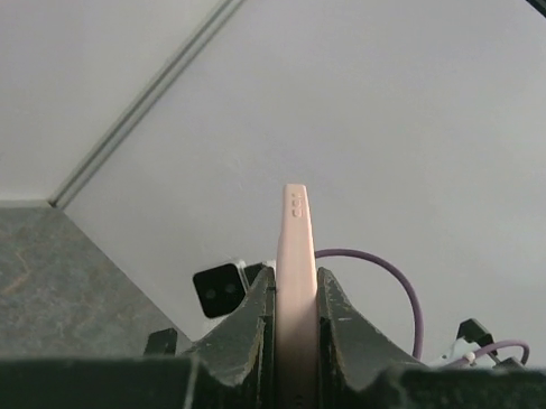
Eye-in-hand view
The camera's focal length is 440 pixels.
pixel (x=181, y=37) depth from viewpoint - 897 millimeters
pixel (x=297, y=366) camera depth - 106 millimeters
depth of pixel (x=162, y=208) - 937 millimeters
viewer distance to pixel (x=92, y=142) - 923 millimeters
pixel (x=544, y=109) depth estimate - 806 millimeters
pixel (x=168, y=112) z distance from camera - 932 millimeters
